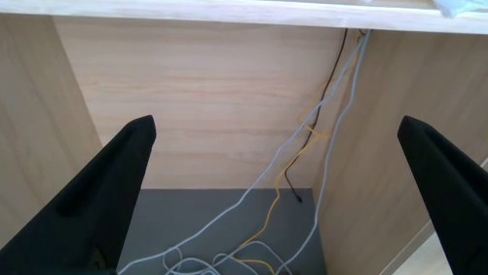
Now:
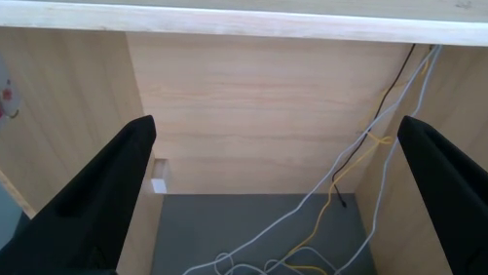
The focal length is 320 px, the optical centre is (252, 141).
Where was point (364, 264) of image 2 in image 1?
[311, 258]
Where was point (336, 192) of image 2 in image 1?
[289, 187]
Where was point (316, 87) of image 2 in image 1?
[253, 80]
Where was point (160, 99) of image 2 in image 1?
[101, 93]
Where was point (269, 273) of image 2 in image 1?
[216, 267]
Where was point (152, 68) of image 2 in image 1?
[86, 61]
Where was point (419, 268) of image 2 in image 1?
[354, 261]
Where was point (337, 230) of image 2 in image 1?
[289, 225]
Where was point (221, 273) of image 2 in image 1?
[168, 266]
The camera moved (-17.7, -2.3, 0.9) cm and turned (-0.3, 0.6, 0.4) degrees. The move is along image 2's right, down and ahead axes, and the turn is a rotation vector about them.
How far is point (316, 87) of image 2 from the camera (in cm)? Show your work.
In image 1: (253, 80)
Lens distortion: small
Without the rotation = (253, 80) rotated by (0.3, -0.6, -0.4) degrees = (249, 78)
Shift in x = 249 - 316 = -67 px
Pixels from centre = 249 - 252 = -3 px
Depth = (focal length * move right - pixels from centre * move ahead) / shift = (320 * (-17.7) - (-3) * 0.9) / (-67) = (-5664 - (-2.7)) / (-67) = -5661.3 / (-67) = 84.5 cm
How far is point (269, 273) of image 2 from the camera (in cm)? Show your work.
In image 1: (216, 267)
Lens distortion: small
Without the rotation = (216, 267) rotated by (0.3, -0.6, -0.4) degrees = (214, 265)
Shift in x = 214 - 269 = -55 px
Pixels from centre = 214 - 252 = -38 px
Depth = (focal length * move right - pixels from centre * move ahead) / shift = (320 * (-17.7) - (-38) * 0.9) / (-55) = (-5664 - (-34.2)) / (-55) = -5629.8 / (-55) = 102.4 cm
